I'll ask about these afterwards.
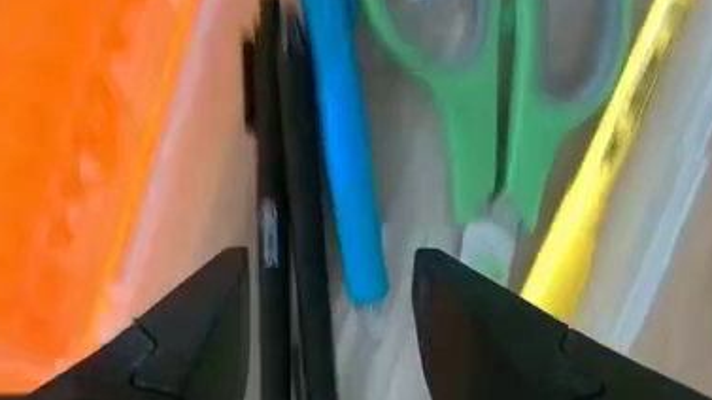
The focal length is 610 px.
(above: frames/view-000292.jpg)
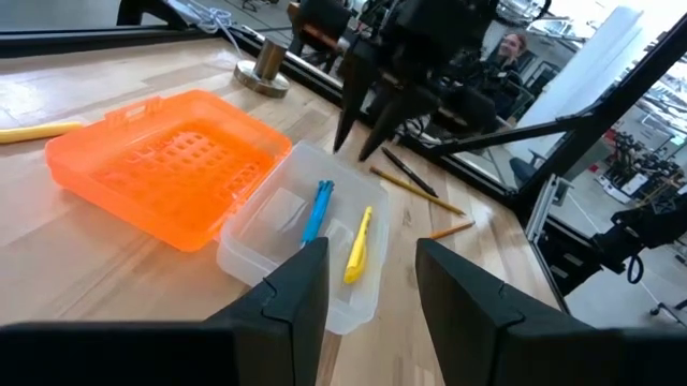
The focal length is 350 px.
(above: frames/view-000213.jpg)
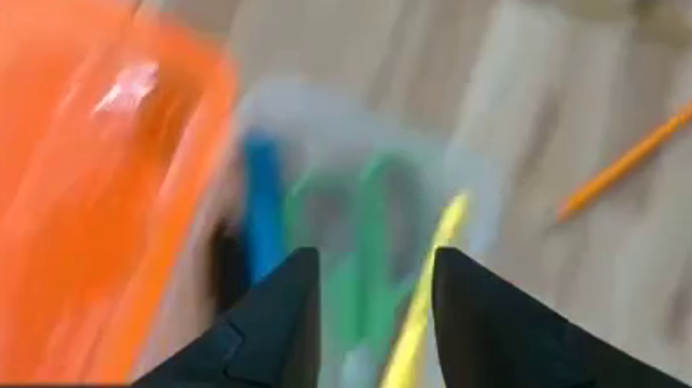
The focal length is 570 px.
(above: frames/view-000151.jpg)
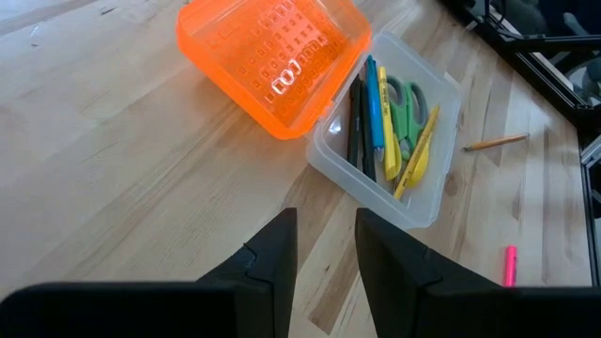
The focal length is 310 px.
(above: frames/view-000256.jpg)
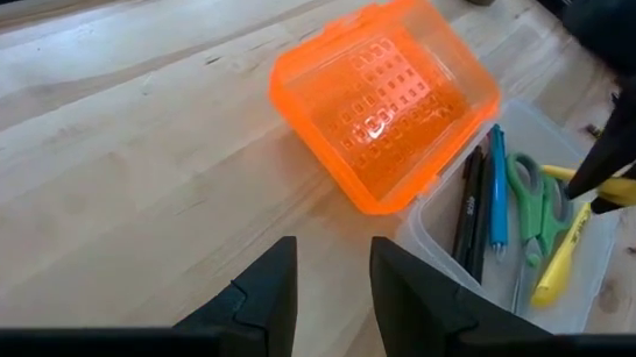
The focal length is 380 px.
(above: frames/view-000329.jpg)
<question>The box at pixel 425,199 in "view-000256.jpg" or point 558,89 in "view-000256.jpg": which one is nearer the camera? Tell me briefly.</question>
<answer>the box at pixel 425,199 in "view-000256.jpg"</answer>
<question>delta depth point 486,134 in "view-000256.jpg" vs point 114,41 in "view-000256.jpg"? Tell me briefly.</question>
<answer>Around 205 mm, I think.</answer>
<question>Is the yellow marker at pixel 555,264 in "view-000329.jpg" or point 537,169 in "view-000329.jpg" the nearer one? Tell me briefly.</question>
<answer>Closer: the yellow marker at pixel 555,264 in "view-000329.jpg"</answer>
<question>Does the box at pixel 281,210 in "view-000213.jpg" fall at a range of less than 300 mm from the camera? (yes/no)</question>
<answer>no</answer>
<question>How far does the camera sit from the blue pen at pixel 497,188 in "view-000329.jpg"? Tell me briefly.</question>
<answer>Around 323 mm.</answer>
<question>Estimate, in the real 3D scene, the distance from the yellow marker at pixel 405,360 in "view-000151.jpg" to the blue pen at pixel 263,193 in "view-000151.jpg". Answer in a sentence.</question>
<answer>They're about 107 mm apart.</answer>
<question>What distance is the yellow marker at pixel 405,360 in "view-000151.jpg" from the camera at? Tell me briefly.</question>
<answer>282 mm or so.</answer>
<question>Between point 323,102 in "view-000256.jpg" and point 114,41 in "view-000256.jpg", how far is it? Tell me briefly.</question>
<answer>Estimated: 184 mm.</answer>
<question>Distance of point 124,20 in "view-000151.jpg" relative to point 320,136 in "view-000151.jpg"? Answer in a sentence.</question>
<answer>It's about 112 mm.</answer>
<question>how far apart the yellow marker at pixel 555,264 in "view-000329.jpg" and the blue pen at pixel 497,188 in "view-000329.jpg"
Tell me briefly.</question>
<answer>Looks like 73 mm.</answer>
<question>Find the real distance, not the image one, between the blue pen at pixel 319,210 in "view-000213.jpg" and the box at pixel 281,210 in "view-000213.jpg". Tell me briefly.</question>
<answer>40 mm</answer>
